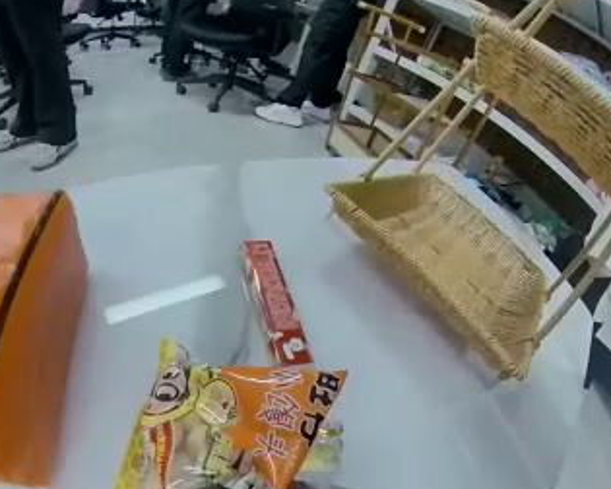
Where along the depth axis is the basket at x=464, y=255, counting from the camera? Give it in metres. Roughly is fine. The distance between the lens and the basket at x=464, y=255 is 0.35 m.
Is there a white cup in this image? nope
